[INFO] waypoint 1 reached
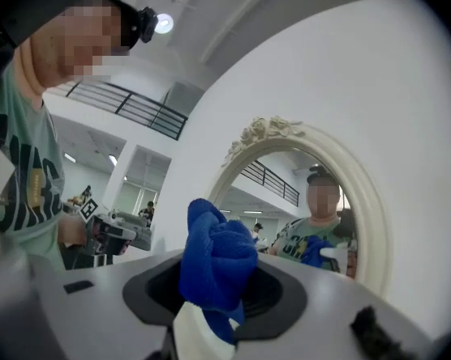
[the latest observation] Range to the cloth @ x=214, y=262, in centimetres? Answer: 6.8 cm
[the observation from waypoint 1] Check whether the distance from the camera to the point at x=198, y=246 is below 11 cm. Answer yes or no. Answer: Yes
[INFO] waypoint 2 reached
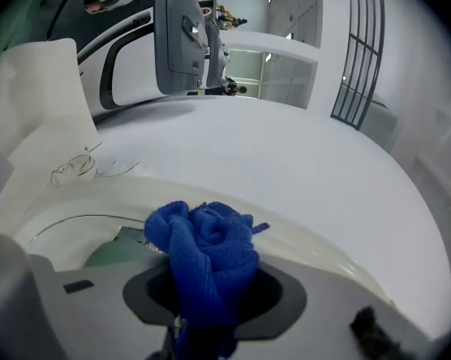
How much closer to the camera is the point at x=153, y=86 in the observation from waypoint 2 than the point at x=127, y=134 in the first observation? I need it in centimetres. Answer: 160.2 cm
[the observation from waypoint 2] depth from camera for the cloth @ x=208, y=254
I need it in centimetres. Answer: 6.9 cm
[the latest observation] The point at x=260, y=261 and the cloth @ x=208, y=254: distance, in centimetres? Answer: 3.8 cm
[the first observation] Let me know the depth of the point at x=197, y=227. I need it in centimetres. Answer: 8.7 cm
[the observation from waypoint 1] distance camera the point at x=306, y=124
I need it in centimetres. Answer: 23.6 cm
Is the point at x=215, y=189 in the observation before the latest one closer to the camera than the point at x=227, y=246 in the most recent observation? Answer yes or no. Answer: No
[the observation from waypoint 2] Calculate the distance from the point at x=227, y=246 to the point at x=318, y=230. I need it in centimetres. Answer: 16.4 cm
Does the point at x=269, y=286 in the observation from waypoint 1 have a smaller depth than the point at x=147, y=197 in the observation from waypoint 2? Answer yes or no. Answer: Yes
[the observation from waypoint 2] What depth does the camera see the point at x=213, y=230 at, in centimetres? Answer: 8.9 cm
